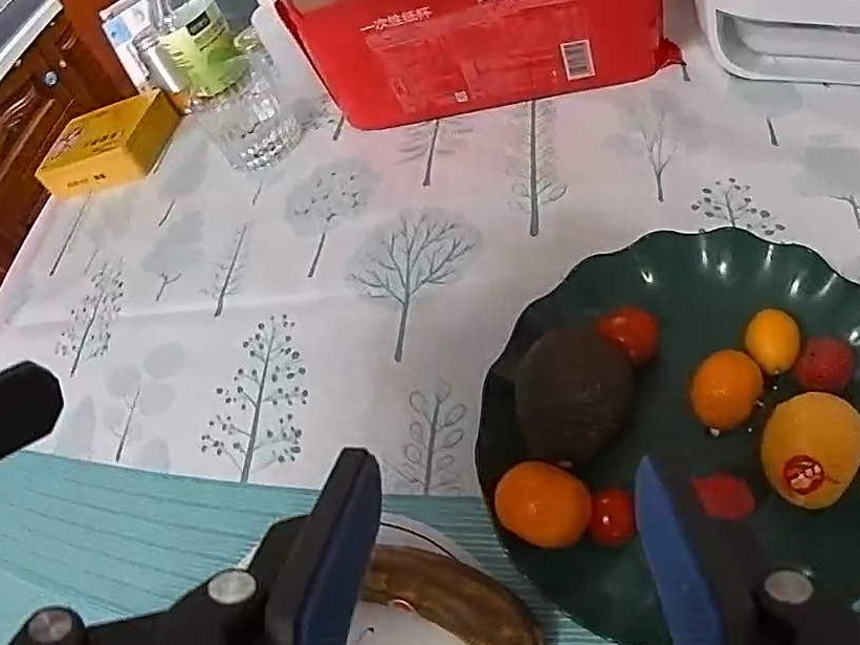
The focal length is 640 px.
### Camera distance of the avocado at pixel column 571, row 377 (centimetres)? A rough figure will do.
31 centimetres

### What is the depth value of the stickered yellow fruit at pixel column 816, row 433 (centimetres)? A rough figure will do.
27 centimetres

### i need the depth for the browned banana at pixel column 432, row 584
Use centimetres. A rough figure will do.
29 centimetres

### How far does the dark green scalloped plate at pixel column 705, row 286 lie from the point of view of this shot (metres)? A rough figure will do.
0.37 metres

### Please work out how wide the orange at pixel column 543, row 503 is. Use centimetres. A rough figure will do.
5 centimetres

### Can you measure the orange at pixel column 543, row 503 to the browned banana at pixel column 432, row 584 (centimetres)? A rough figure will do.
7 centimetres

